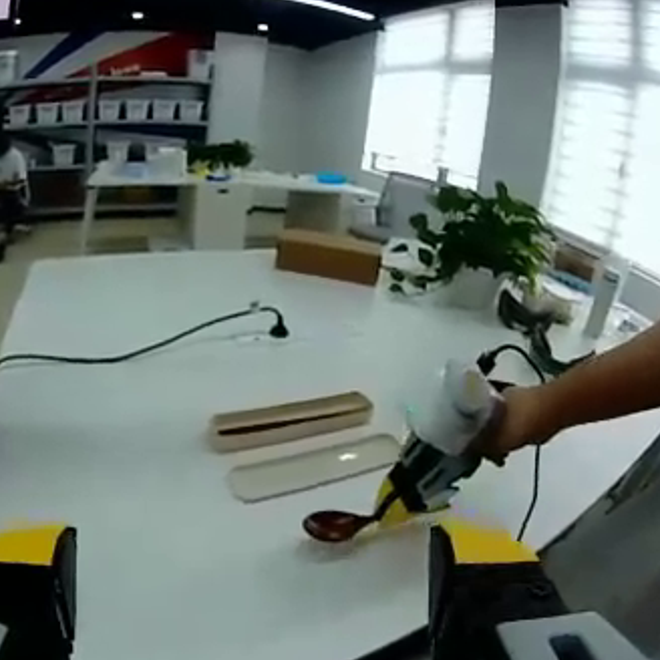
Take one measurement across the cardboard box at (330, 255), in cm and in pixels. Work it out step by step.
True span ≈ 29.4 cm
Endpoints: (278, 246), (379, 265)
Apparent span = √((379 − 278)² + (265 − 246)²) = 103 px
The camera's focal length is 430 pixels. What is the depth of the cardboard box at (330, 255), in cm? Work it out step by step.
Depth = focal length × true span ÷ apparent span = 430 × 29.4 ÷ 103 = 122.7 cm
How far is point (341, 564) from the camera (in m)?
0.390
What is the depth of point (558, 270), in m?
1.726
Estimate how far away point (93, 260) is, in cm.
116.4
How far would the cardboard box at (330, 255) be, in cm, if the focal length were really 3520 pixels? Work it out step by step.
Depth = focal length × true span ÷ apparent span = 3520 × 29.4 ÷ 103 = 1004.7 cm
